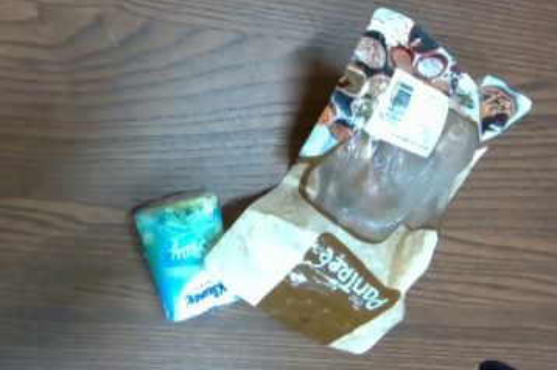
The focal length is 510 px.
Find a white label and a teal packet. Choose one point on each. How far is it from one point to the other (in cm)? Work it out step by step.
White label: at (405, 123), depth: about 29.6 cm
Teal packet: at (178, 219), depth: about 31.0 cm
Difference in the image plane: about 14.6 cm
Depth difference = 31.0 - 29.6 = 1.4 cm
Straight-line distance = sqrt(difference in the image plane^2 + depth difference^2) = sqrt(14.6^2 + 1.4^2) = 14.7 cm
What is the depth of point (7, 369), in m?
0.33
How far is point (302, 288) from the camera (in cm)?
30.8
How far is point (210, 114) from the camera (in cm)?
33.6
